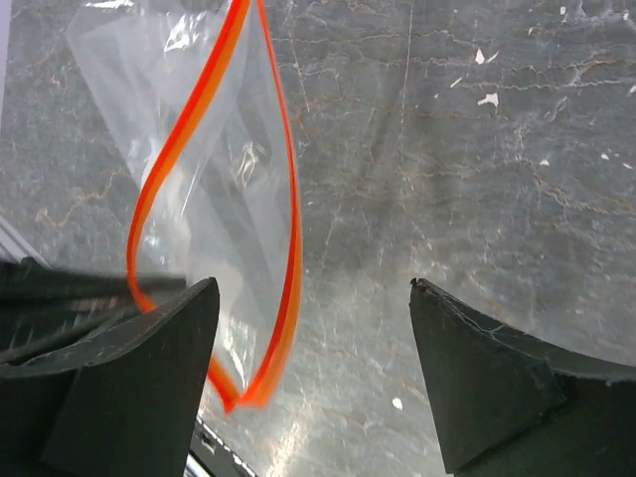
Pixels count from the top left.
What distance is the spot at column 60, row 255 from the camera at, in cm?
48.7 cm.
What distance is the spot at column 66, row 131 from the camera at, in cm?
45.1 cm.
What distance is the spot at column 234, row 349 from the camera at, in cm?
33.6 cm.
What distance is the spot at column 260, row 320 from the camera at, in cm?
32.2 cm.
